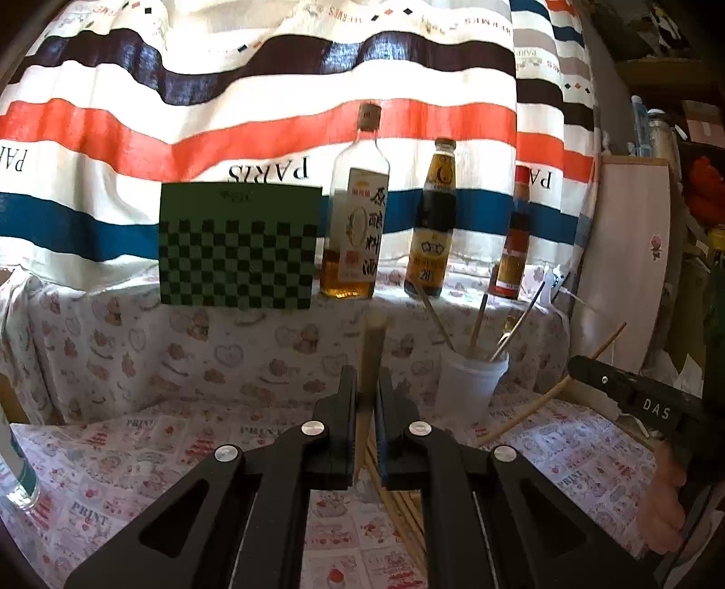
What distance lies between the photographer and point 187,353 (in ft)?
0.939

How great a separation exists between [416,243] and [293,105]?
26.8 cm

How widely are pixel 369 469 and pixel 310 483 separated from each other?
0.767ft

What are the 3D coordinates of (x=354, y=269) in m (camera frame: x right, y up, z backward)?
(-0.008, 0.041, -0.339)

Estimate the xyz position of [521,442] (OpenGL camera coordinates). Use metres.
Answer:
(0.220, -0.192, -0.300)

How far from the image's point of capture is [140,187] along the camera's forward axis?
25.3 centimetres

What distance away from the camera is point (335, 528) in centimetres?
18.0

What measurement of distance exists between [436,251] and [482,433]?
0.264 m

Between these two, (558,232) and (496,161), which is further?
(558,232)

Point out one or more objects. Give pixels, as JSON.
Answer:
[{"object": "chopstick", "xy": [373, 358]}]

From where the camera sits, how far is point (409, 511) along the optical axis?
8.04 inches

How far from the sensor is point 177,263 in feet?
0.794

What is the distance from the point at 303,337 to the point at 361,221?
154mm

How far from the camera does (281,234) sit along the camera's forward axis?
0.265 m

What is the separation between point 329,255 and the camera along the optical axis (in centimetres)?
33.4

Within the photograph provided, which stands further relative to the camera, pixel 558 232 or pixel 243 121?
pixel 558 232

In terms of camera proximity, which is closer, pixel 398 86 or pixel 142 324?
pixel 142 324

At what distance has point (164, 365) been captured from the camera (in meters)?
0.281
